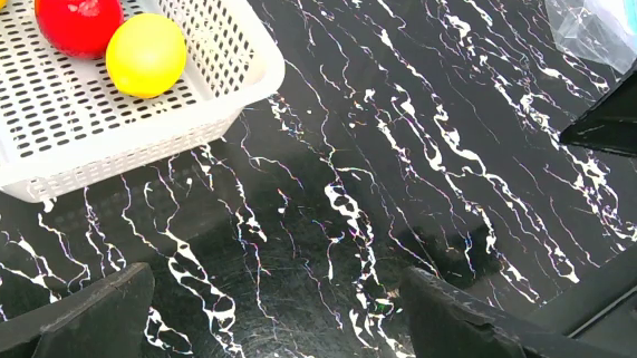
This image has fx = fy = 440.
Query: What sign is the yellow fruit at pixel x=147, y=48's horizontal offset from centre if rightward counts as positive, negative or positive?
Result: Negative
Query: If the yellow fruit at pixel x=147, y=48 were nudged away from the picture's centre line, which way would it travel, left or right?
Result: Left
